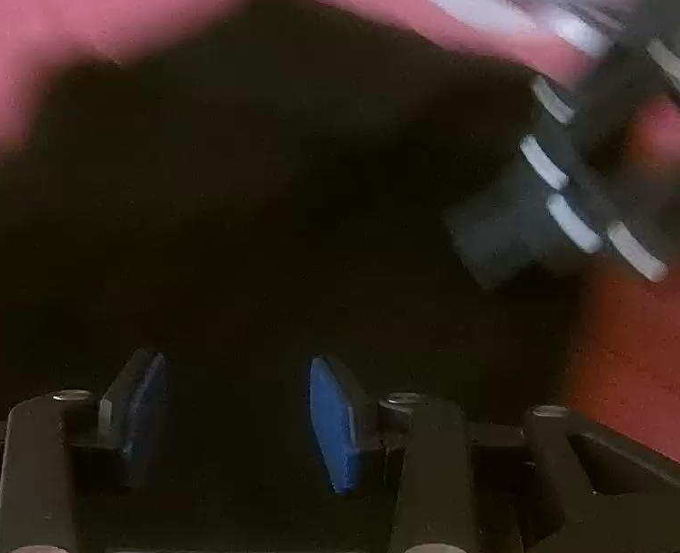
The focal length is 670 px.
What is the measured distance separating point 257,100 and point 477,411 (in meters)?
0.17

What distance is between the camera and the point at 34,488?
0.07 meters

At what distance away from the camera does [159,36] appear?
329 millimetres

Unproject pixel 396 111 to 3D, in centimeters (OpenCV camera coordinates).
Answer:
(2.7, -7.5, 30.4)

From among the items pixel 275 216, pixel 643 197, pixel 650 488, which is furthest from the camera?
pixel 275 216

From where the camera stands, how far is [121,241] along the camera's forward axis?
0.760ft

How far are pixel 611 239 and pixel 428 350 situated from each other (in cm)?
7.3

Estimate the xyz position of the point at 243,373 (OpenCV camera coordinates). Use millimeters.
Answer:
(-30, 31, 210)

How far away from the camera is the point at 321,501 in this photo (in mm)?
181

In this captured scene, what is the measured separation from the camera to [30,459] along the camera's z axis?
8.1 cm

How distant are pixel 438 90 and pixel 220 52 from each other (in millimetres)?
110

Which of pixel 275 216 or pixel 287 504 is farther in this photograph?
pixel 275 216

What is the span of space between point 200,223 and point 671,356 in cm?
18.7

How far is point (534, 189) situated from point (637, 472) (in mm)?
178

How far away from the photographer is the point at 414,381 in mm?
214

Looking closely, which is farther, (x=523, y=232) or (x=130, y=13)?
(x=130, y=13)

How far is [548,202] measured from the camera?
24.0cm

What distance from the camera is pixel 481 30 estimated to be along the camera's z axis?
41.8 centimetres

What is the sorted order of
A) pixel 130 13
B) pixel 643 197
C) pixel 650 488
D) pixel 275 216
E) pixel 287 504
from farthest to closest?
1. pixel 130 13
2. pixel 275 216
3. pixel 643 197
4. pixel 287 504
5. pixel 650 488

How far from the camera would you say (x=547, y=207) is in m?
0.24

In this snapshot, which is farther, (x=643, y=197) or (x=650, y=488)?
(x=643, y=197)

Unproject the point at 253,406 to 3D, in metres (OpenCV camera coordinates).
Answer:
(-0.026, 0.040, 0.202)

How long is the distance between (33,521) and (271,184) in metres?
0.20
